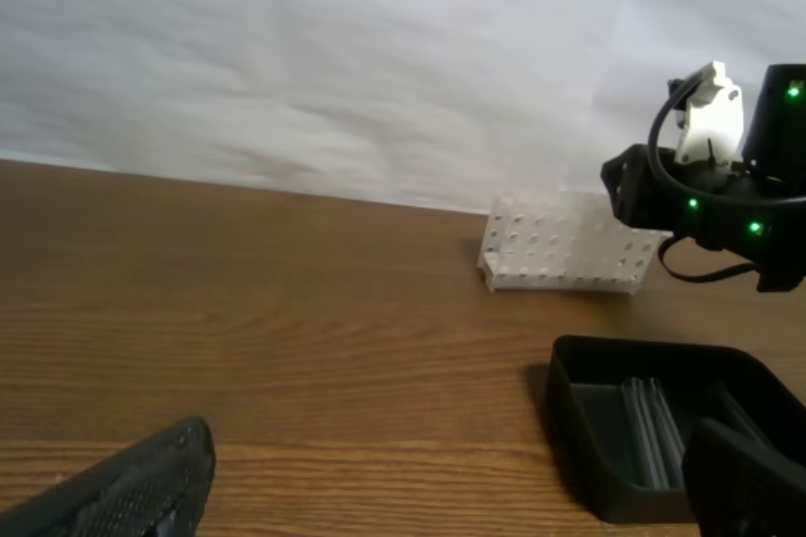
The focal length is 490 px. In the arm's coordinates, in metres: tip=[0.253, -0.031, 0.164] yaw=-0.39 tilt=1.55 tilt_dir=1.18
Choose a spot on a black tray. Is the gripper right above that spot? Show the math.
Black tray: pixel (593, 360)
Going straight down, the gripper lands: below the image
Offset right in the image ≈ 0.129 m
Offset up in the image ≈ 0.240 m
Image right, in the arm's axes = (cos(yaw), sin(yaw)) = (cos(-0.39), sin(-0.39)) = (0.925, -0.380)
Image up, in the arm's axes = (-sin(yaw), cos(yaw)) = (0.380, 0.925)
Move = offset right × image right + offset up × image up = 0.129 × (0.925, -0.380) + 0.240 × (0.380, 0.925) = (0.211, 0.173) m
Goal = tip + move = (0.253, -0.031) + (0.211, 0.173) = (0.464, 0.142) m
Length of the move = √(0.211² + 0.173²) = 0.273 m
Lined up (within 0.02 m)? 0.273 ≥ 0.02, so no
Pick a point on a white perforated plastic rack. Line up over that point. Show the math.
White perforated plastic rack: pixel (560, 245)
Going straight down, the gripper lands: below the image
Offset right in the image ≈ 0.116 m
Offset up in the image ≈ 0.387 m
Image right, in the arm's axes = (cos(yaw), sin(yaw)) = (cos(-0.39), sin(-0.39)) = (0.925, -0.380)
Image up, in the arm's axes = (-sin(yaw), cos(yaw)) = (0.380, 0.925)
Move = offset right × image right + offset up × image up = 0.116 × (0.925, -0.380) + 0.387 × (0.380, 0.925) = (0.254, 0.314) m
Goal = tip + move = (0.253, -0.031) + (0.254, 0.314) = (0.507, 0.283) m
Length of the move = √(0.254² + 0.314²) = 0.404 m
Lined up to begin with (within 0.02 m)? 0.404 ≥ 0.02, so no
